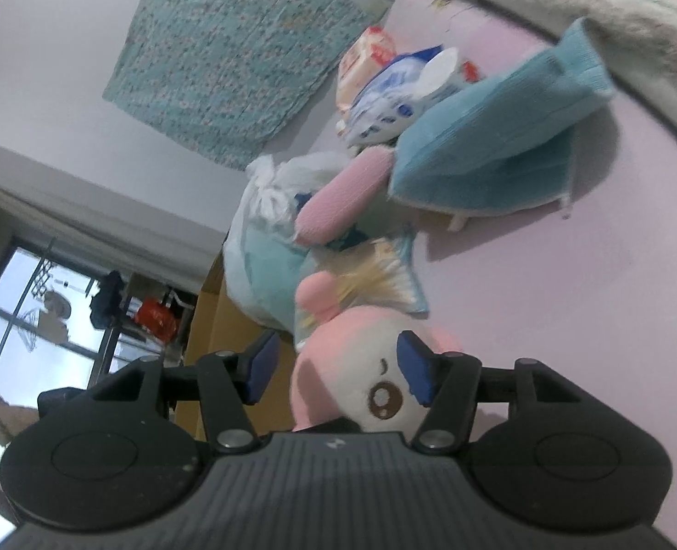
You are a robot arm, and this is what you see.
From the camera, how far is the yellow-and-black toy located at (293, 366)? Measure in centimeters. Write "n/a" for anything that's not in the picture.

n/a

